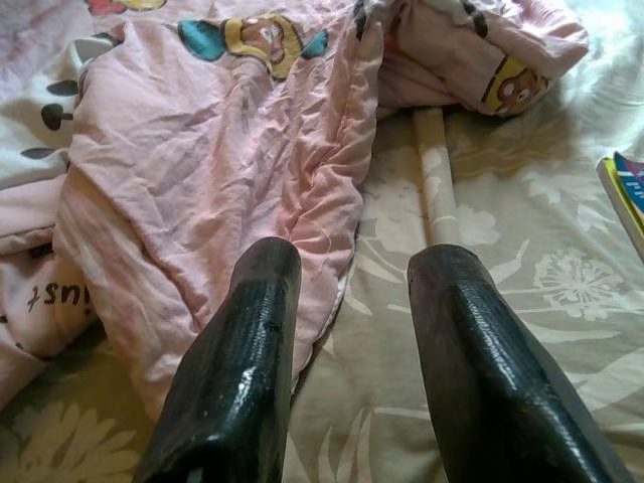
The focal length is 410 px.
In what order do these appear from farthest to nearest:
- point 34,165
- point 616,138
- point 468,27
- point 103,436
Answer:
point 616,138, point 468,27, point 34,165, point 103,436

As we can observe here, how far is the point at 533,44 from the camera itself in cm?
34.0

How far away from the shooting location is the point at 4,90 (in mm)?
385

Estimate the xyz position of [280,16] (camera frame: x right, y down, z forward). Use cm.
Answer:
(-4.0, -19.9, 35.7)

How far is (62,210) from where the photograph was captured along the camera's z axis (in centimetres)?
22.3

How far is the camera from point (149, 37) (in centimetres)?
31.1

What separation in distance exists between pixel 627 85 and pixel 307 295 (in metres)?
0.442

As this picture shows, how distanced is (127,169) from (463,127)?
300 mm

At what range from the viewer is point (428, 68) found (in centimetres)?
35.7

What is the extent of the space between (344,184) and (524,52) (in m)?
0.200

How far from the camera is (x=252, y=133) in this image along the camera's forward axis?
0.306m

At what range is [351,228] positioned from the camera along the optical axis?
0.961ft

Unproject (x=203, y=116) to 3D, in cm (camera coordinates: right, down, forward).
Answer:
(-8.7, -8.9, 29.0)

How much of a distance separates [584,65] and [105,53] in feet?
1.596

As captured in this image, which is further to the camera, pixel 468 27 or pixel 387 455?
pixel 468 27

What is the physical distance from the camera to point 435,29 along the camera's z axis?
334 millimetres

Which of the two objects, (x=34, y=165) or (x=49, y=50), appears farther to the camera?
(x=49, y=50)

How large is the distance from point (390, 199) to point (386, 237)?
0.040 m

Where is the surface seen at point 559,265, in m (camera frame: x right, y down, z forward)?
(0.175, 0.018, 0.299)

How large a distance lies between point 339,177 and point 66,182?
0.173m

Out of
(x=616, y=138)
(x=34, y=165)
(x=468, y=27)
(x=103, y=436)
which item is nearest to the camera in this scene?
(x=103, y=436)

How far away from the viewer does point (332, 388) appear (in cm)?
24.7
